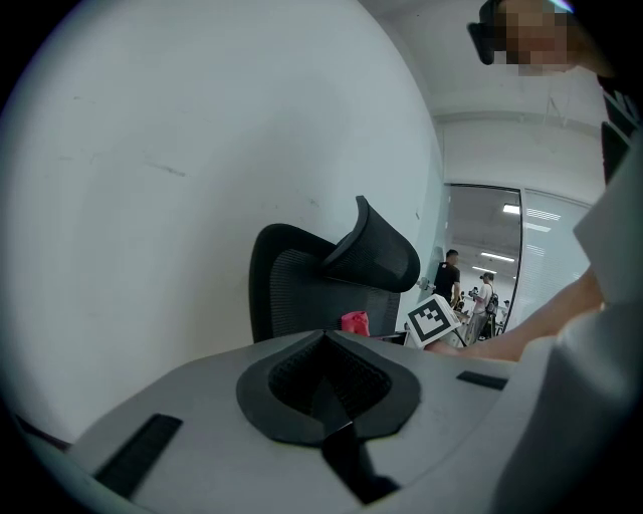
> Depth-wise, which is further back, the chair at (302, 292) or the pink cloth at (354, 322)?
I'd go with the pink cloth.
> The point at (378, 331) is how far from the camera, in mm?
That's 439 mm.
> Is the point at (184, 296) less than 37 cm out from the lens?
yes
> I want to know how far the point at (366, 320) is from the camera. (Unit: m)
It's 0.312 m away.
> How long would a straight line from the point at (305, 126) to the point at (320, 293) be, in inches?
About 15.0 in apart.
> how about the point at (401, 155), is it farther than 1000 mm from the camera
no
